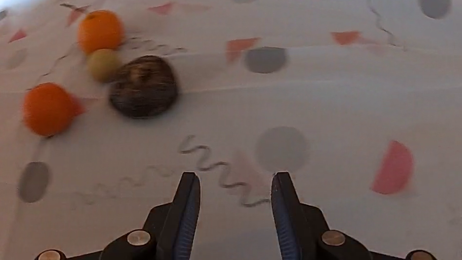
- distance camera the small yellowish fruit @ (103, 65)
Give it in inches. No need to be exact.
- 8 inches.
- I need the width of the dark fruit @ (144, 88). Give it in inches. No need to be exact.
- I'd put it at 2 inches.
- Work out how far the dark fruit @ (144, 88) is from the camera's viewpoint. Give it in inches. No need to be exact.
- Estimated at 7 inches.
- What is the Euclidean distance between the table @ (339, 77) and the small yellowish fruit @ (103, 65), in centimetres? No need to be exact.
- approx 17 centimetres
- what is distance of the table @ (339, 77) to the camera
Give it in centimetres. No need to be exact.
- 19 centimetres.
